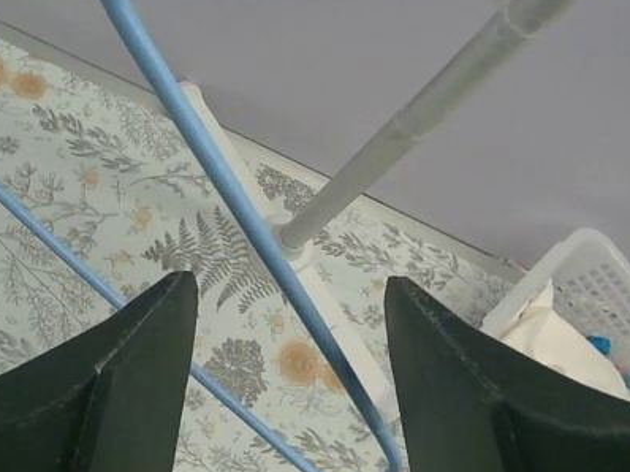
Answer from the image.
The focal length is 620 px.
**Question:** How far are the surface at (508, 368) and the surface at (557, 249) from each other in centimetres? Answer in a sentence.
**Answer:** The surface at (508, 368) and the surface at (557, 249) are 57.1 centimeters apart.

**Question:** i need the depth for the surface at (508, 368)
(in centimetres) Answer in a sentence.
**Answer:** The camera is separated from the surface at (508, 368) by 9.1 centimeters.

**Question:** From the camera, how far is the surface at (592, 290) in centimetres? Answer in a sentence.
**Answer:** The range from the camera to the surface at (592, 290) is 68.1 centimeters.

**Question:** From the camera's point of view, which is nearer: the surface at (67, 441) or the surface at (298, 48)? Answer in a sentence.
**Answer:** Between the surface at (67, 441) and the surface at (298, 48), the lens is nearest to the surface at (67, 441).

